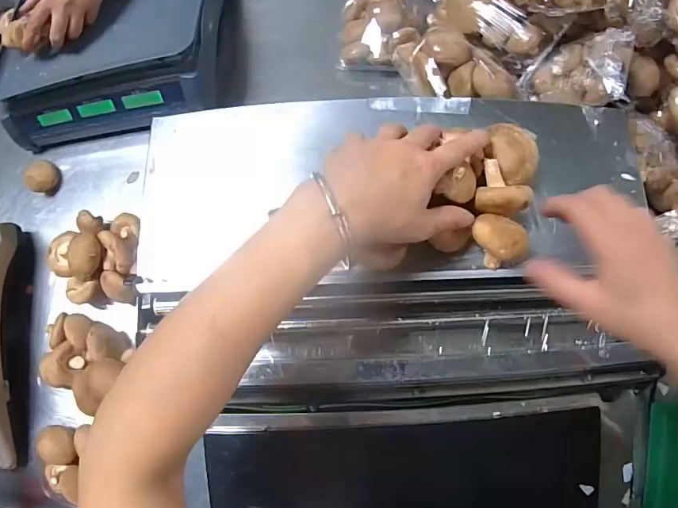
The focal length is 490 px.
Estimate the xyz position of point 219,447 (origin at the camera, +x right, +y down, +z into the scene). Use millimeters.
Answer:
(-115, 183, 431)

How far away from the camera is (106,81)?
581mm

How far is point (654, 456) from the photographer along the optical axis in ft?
1.60

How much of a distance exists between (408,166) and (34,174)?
589 millimetres

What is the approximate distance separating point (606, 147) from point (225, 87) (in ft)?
1.73

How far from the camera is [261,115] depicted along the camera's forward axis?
45.8 centimetres

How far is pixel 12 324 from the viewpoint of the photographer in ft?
1.91

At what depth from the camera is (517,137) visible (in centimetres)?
39.4

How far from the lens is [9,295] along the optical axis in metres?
0.59

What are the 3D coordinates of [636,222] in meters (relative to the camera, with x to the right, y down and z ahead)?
(0.192, -0.025, 0.276)

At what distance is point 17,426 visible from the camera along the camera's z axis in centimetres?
56.2

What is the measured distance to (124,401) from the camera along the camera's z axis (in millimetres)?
239

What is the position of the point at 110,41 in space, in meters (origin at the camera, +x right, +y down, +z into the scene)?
(-0.310, -0.297, 0.568)

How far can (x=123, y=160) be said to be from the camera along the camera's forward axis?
0.66 meters
